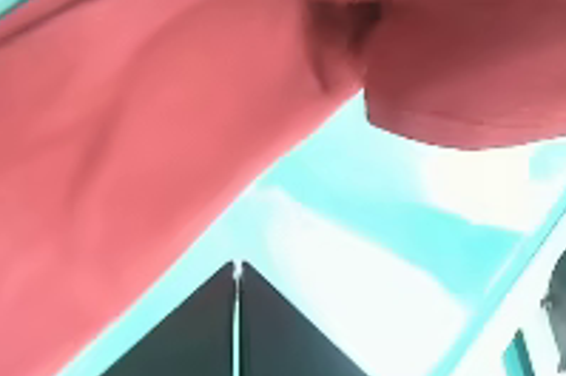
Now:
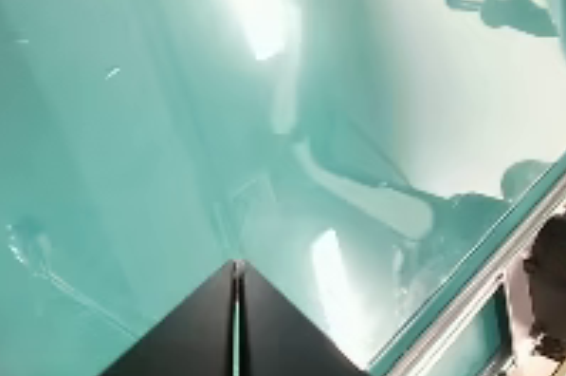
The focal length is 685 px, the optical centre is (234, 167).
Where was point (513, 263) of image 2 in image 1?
[528, 305]
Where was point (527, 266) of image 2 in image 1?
[545, 305]
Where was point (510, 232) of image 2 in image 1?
[521, 271]
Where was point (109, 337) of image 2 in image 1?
out of view
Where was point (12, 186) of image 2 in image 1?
out of view
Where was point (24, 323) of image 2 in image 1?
out of view
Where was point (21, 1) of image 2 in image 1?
out of view
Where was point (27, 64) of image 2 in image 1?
out of view
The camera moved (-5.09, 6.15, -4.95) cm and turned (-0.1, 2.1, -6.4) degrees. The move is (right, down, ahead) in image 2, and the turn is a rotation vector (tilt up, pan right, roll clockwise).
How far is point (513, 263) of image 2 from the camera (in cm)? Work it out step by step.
Match in image 1: (528, 305)
Lens distortion: small
Corrected for the turn = (528, 305) rotated by (0.1, -2.1, 6.4) degrees = (482, 332)
Disparity in y = 332 - 263 = 69 px
Pixels from centre = 332 - 167 = 165 px
Depth = (focal length * move down - pixels from centre * move ahead) / disparity = (685 * 6.15 - 165 * (-4.95)) / 69 = (4212.75 - (-816.75)) / 69 = 5029.5 / 69 = 72.9 cm
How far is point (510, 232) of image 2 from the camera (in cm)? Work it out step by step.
Match in image 1: (521, 271)
Lens distortion: small
Corrected for the turn = (521, 271) rotated by (0.1, -2.1, 6.4) degrees = (479, 298)
Disparity in y = 298 - 232 = 66 px
Pixels from centre = 298 - 167 = 131 px
Depth = (focal length * move down - pixels from centre * move ahead) / disparity = (685 * 6.15 - 131 * (-4.95)) / 66 = (4212.75 - (-648.45)) / 66 = 4861.2 / 66 = 73.7 cm
